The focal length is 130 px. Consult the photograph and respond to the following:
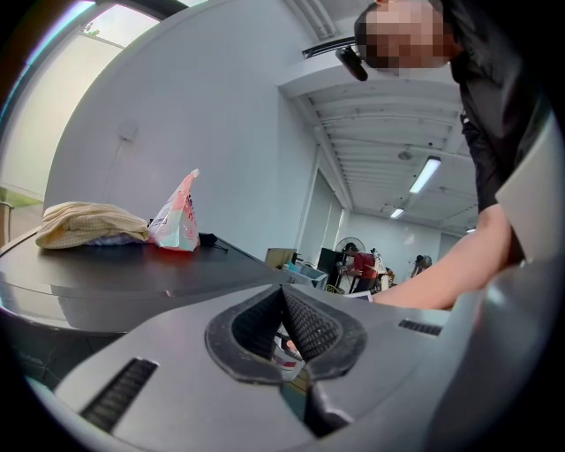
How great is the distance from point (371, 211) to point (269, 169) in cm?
426.6

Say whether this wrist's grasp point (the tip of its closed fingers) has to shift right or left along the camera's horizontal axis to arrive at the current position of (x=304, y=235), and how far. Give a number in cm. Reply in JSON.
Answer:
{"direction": "right", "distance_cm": 39.5}

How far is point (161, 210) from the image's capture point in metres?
0.30

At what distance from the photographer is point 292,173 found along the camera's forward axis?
154.3cm

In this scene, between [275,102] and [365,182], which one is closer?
[275,102]

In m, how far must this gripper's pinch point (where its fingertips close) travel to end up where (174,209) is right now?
0.35

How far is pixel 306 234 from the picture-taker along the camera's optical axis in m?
2.47

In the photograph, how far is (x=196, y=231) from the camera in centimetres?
34.8

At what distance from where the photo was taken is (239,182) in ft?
3.25

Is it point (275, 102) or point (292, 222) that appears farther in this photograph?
point (292, 222)

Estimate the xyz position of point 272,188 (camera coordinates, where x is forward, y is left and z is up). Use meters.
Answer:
(1.305, 0.095, 0.338)

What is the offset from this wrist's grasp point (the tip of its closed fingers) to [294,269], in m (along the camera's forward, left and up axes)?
(1.448, -0.144, -0.524)

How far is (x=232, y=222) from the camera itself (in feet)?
3.32

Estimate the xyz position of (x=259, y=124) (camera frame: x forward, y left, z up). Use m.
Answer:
(1.003, 0.199, 0.860)

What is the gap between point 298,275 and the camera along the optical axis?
134.1cm

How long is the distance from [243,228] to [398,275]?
503.2cm

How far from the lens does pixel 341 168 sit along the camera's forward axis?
2.78 m

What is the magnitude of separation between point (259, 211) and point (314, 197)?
1565mm

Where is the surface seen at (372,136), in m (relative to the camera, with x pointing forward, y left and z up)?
(1.592, -1.374, 1.311)

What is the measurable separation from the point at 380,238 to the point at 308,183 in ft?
12.43

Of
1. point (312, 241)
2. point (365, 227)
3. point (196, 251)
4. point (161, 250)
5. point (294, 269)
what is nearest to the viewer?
point (161, 250)

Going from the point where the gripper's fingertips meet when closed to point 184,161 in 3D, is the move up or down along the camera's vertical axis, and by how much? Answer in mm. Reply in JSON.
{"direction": "up", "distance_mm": 411}

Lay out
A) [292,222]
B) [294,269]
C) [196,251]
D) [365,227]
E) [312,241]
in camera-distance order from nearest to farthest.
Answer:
1. [196,251]
2. [294,269]
3. [292,222]
4. [312,241]
5. [365,227]

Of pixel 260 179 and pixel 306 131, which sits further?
pixel 306 131

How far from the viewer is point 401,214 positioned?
11.844ft

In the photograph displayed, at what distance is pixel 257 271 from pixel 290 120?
1.65 meters

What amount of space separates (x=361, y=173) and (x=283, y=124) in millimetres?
2338
